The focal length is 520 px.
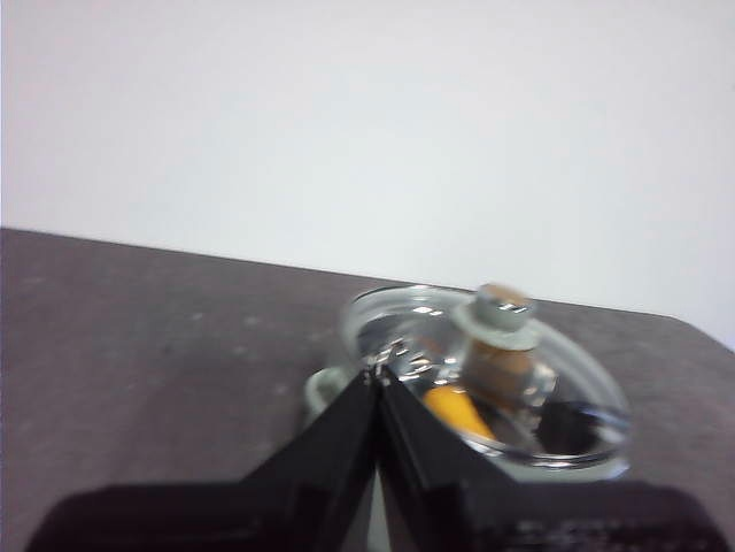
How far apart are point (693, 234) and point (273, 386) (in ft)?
3.066

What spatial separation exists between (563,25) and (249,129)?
1.609 ft

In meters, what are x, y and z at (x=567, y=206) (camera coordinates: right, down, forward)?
(0.353, -0.129, 0.963)

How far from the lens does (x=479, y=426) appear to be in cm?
43.4

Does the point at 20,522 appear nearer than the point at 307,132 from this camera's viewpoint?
Yes

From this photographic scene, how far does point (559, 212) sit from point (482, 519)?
0.979 m

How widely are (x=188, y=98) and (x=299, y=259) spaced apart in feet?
0.965

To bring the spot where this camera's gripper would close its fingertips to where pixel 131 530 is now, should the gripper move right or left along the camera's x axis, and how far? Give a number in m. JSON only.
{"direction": "left", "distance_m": 0.024}

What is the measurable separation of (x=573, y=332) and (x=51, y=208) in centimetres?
83.5

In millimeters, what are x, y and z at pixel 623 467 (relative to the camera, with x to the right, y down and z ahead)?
(169, 131, 359)

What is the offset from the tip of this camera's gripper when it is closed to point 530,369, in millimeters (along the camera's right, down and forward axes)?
(132, 53, 316)

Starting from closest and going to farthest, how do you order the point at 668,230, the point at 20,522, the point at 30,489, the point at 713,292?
the point at 20,522
the point at 30,489
the point at 668,230
the point at 713,292

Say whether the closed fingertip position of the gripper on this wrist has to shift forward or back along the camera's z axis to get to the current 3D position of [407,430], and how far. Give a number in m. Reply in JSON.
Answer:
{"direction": "back", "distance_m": 0.038}

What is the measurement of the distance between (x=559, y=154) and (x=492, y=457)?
715mm

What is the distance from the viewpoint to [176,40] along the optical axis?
26.36 inches

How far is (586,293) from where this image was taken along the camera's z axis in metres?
1.069

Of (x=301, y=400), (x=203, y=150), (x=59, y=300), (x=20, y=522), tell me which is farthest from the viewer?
(x=203, y=150)

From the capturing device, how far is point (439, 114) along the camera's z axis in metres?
0.812

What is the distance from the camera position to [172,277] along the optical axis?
0.711 metres

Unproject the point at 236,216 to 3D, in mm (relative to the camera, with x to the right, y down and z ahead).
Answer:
(-215, -92, 801)

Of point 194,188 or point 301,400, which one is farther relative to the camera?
point 194,188

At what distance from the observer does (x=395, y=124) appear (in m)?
0.803

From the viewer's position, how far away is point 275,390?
0.539 metres

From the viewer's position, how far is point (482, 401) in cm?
47.3

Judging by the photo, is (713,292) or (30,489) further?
(713,292)

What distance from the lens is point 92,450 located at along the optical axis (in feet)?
1.335

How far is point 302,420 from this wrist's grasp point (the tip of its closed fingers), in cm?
39.8
